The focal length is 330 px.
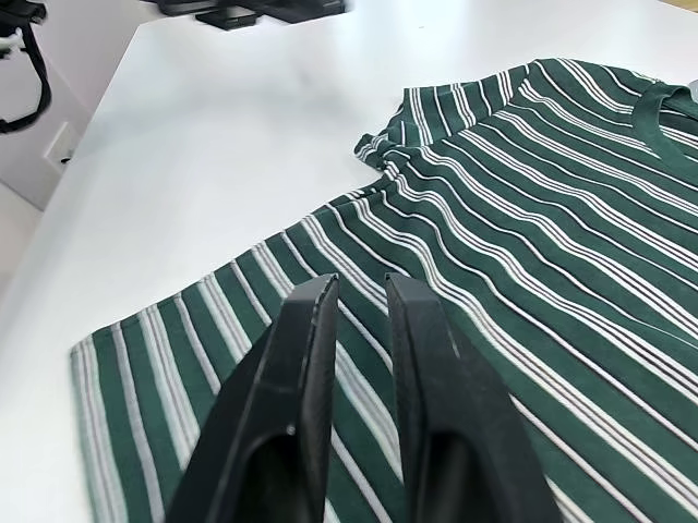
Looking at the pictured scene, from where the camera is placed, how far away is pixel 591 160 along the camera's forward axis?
0.231 meters

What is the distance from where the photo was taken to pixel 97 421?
172 millimetres

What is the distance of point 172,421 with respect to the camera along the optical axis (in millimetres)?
162

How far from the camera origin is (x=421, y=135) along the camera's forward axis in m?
0.278

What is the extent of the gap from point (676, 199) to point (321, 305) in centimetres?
24.0

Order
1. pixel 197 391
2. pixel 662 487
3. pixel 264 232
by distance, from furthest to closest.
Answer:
pixel 264 232 > pixel 197 391 > pixel 662 487

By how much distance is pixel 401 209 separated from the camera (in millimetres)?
227

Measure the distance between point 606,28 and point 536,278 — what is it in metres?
0.366

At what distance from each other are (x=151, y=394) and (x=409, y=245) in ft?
0.540

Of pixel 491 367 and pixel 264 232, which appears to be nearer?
pixel 491 367

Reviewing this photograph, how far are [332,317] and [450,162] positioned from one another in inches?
8.02

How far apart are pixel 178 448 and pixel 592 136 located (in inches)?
13.07

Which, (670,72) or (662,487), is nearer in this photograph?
(662,487)

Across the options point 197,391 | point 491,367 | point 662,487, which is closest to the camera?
point 491,367

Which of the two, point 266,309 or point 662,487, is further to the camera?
point 266,309

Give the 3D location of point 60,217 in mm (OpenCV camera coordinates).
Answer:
(-265, -53, 299)

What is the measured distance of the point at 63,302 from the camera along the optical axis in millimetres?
232

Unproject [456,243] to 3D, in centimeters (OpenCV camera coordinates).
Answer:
(6.2, -2.0, 20.0)

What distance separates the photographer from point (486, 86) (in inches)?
11.51

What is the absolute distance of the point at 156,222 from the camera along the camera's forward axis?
0.271 meters

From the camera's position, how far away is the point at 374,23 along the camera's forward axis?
1.542ft

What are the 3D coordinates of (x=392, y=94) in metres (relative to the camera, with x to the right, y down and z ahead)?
(0.039, -0.184, 0.335)

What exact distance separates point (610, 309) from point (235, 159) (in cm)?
30.6
